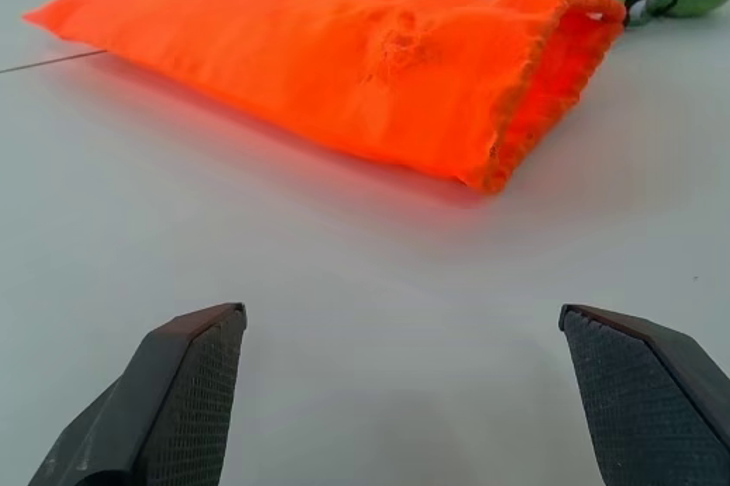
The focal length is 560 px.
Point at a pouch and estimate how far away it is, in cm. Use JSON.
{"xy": [355, 54], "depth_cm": 18.4}
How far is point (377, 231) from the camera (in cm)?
17.0
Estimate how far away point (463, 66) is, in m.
0.17
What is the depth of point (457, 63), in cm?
17.2
